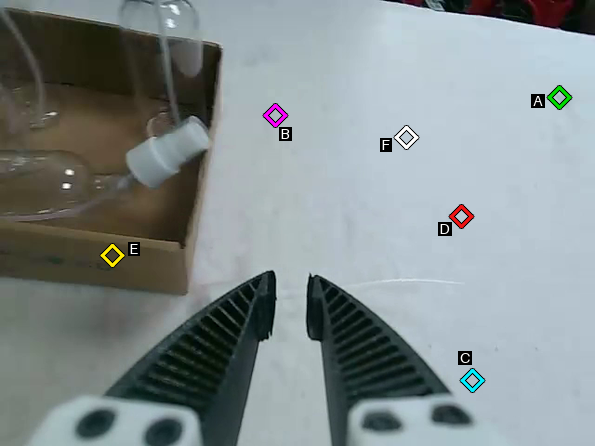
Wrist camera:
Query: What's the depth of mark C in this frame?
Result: 25cm
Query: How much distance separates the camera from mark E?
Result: 20cm
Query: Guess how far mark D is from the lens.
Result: 32cm
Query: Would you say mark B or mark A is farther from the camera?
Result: mark A
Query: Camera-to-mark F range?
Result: 36cm
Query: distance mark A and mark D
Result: 24cm
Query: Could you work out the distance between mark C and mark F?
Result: 20cm
